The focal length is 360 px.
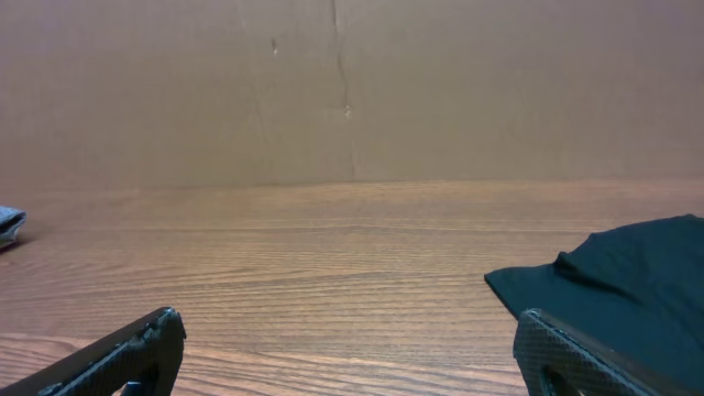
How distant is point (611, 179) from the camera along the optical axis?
0.56 metres

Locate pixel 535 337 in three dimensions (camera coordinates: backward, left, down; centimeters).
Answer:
(-8.6, -4.5, 3.4)

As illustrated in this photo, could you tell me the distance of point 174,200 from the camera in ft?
2.15

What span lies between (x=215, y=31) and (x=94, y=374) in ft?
1.96

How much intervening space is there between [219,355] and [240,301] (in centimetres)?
7.1

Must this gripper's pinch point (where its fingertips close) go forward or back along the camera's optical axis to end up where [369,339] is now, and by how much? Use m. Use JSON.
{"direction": "forward", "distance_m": 0.229}

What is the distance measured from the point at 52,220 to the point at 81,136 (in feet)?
0.56

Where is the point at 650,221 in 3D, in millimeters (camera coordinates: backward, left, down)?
(-431, -368, 31)

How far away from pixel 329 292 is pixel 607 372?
1.117 feet

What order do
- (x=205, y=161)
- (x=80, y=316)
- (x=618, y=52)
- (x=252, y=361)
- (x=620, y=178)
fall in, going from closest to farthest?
1. (x=252, y=361)
2. (x=80, y=316)
3. (x=618, y=52)
4. (x=620, y=178)
5. (x=205, y=161)

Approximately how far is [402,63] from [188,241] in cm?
41.3

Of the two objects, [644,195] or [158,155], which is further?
[158,155]

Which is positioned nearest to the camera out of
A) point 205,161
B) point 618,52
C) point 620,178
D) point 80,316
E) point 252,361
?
point 252,361

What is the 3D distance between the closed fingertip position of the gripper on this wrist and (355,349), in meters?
0.24

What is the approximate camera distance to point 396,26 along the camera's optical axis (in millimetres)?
519

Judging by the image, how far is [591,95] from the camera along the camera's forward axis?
524 millimetres

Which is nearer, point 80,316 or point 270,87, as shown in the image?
point 80,316

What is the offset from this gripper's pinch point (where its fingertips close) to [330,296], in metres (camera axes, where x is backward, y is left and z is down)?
(-0.286, 0.019, 0.072)

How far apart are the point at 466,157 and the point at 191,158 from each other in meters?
0.50

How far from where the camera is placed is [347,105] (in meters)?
0.58

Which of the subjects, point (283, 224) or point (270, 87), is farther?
point (270, 87)

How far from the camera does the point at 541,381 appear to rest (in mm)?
84

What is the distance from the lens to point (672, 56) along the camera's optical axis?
48.7cm

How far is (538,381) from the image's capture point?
8.4 cm

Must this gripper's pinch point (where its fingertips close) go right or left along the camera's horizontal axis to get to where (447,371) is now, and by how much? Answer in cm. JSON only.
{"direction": "right", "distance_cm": 8.0}

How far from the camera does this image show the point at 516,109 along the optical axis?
1.803 feet

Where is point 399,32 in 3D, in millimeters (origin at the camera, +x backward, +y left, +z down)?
(-523, -75, -241)
